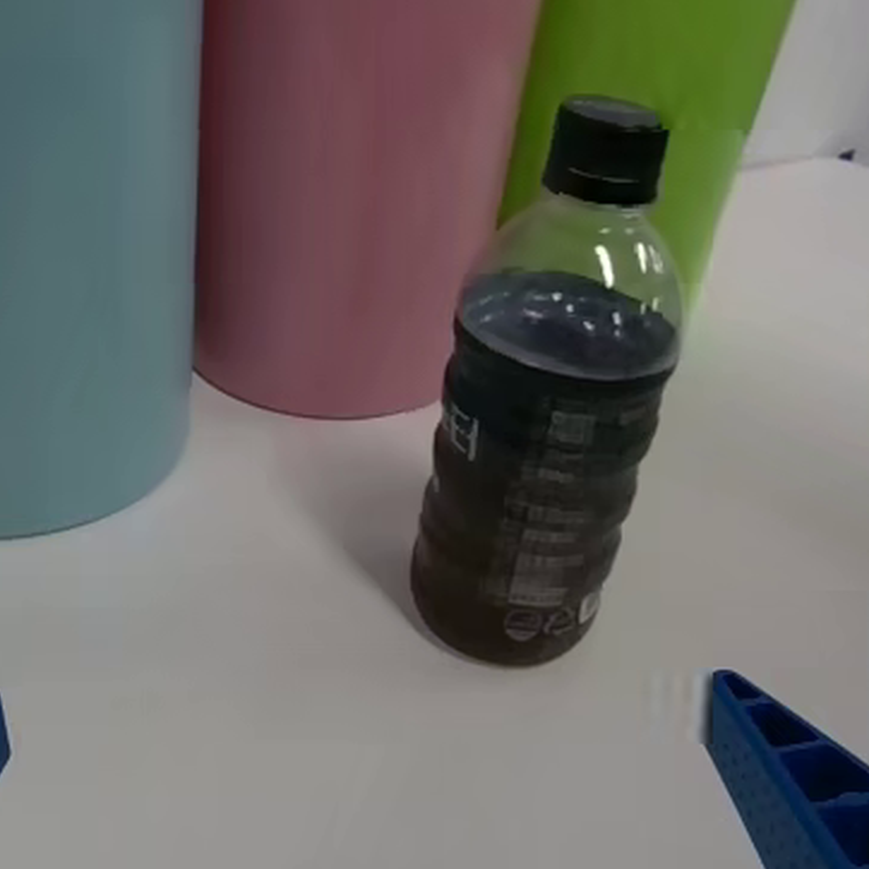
[request] Depth of the bottle from the viewer?
[reply] Roughly 26.1 cm.
[request] Sanity check: how long is the bottle really?
[reply] Roughly 18.2 cm.
[request] Measure the width of the bottle from the image.
[reply] Roughly 6.2 cm.
